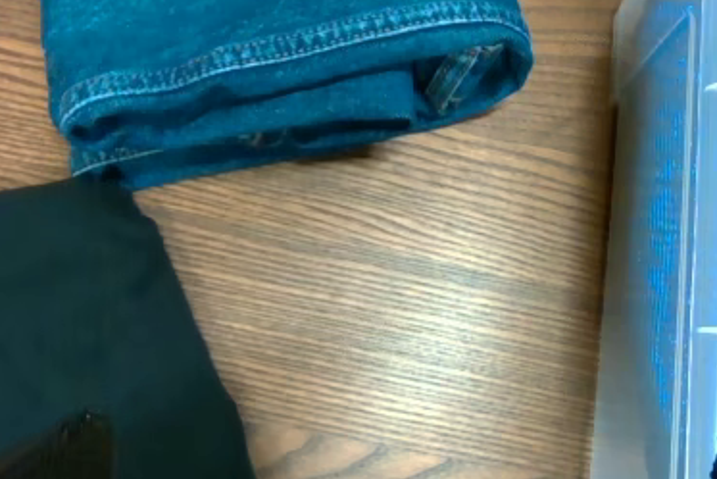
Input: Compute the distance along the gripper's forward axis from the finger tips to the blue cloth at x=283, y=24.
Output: 199 mm
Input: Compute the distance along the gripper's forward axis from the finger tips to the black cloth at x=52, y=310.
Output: 142 mm
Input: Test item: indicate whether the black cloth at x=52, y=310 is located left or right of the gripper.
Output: Left
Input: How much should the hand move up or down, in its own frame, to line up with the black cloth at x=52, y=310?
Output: Down by 71 mm
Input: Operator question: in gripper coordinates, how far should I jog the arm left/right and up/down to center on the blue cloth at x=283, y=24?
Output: Left by 53 mm, up by 34 mm
